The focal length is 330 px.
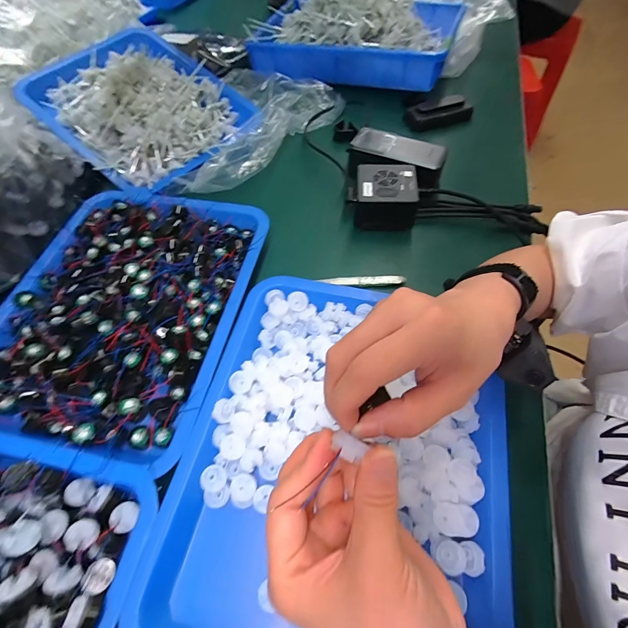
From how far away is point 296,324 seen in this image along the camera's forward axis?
360 millimetres

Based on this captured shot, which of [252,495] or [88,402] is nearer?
[252,495]

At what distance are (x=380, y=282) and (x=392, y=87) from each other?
434 millimetres

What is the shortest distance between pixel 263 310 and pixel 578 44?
2.207 metres

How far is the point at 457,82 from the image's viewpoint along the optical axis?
684 millimetres

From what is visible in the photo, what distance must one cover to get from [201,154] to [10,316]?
1.035 ft

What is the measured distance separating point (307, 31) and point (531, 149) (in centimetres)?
168.8

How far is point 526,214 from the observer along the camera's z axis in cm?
44.1

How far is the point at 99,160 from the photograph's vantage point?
467 mm

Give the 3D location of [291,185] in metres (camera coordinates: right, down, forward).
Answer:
(-0.038, -0.217, 0.564)

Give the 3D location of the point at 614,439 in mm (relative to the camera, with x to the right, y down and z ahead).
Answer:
(209, 87, 233)

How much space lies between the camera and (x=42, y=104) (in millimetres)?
526

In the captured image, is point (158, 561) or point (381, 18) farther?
point (381, 18)

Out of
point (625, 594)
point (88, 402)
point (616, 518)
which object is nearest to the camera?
point (625, 594)

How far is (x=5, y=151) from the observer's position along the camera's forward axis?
0.391 meters

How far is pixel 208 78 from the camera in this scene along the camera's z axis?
533 mm

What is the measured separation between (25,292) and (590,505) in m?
0.555

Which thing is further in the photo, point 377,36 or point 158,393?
point 377,36

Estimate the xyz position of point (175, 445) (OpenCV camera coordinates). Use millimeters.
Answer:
(-120, 114, 290)

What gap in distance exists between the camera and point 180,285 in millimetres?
358

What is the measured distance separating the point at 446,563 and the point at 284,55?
758 millimetres

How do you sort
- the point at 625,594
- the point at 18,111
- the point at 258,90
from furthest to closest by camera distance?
the point at 258,90
the point at 18,111
the point at 625,594

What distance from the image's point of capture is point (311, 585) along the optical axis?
150mm
